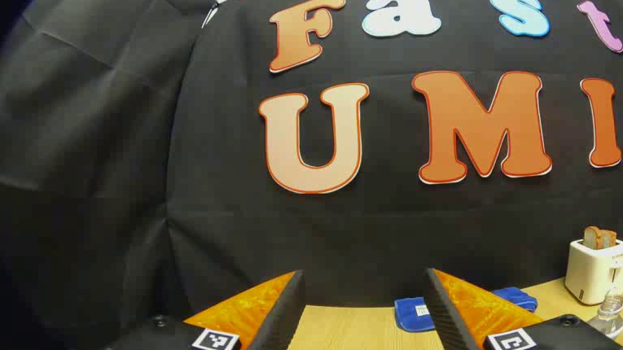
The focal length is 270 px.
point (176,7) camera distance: 742 mm
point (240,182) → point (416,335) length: 635 mm
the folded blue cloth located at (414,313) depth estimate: 521 mm
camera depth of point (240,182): 724 mm
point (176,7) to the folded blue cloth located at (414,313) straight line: 1425 mm
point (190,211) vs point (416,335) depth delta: 273 mm
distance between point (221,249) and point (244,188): 225 mm
